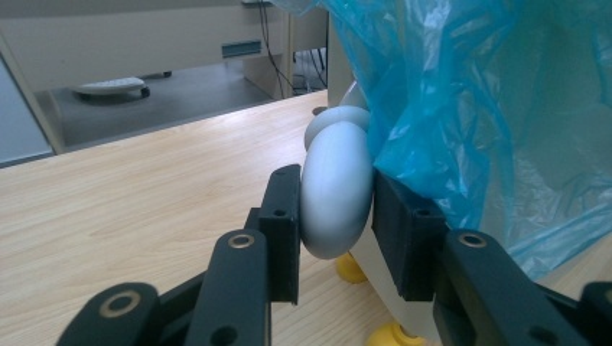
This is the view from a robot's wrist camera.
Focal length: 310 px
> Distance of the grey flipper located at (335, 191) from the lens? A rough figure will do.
9 cm
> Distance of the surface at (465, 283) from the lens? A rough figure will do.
6 cm
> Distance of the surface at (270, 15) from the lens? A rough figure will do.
152 cm
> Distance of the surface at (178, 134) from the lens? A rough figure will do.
49 cm
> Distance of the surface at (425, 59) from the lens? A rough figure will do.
8 cm
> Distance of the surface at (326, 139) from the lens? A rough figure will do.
10 cm
